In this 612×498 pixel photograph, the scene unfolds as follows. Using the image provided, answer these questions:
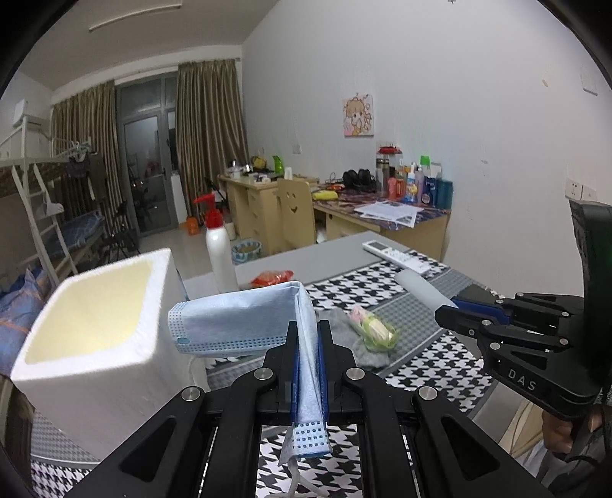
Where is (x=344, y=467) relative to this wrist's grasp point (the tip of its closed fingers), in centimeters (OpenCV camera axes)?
(3.6, 16.1, 3.5)

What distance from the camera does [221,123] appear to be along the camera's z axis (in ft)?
9.966

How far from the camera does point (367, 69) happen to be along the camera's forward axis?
3.682 ft

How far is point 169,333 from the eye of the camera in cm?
14.8

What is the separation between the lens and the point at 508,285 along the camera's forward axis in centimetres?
84.5

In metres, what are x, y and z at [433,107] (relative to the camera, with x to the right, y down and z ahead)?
(0.660, -0.839, 0.899)

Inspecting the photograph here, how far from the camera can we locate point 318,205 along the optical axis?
3.558ft

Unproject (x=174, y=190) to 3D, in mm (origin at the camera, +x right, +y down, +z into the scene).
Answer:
(-2113, -1194, 3155)

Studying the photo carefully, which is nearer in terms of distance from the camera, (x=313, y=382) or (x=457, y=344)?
(x=313, y=382)

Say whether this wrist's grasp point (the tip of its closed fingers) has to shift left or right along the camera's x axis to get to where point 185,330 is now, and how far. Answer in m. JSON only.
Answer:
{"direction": "left", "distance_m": 0.074}

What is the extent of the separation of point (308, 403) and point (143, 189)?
13.388 feet

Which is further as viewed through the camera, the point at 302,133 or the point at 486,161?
the point at 302,133

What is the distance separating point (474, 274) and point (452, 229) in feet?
0.880

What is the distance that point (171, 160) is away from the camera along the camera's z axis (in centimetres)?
300.2

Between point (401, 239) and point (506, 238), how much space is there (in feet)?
1.886

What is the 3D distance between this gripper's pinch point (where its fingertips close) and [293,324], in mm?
20

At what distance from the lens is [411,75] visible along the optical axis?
90.3 centimetres

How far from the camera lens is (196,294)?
0.445 metres

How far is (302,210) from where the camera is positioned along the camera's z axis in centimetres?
118.8

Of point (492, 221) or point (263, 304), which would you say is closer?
point (263, 304)

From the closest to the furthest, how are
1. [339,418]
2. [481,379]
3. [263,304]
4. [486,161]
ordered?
1. [339,418]
2. [263,304]
3. [481,379]
4. [486,161]

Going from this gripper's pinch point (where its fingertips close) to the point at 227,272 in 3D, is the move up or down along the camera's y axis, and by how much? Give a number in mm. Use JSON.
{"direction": "up", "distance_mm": 25}

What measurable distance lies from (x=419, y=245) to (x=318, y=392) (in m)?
1.041

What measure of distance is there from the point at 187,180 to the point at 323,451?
150.53 inches

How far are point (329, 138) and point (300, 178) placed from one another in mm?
495

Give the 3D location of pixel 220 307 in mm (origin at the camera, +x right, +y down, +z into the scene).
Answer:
(-49, 23, 124)

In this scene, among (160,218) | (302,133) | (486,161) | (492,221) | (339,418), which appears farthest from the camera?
(160,218)
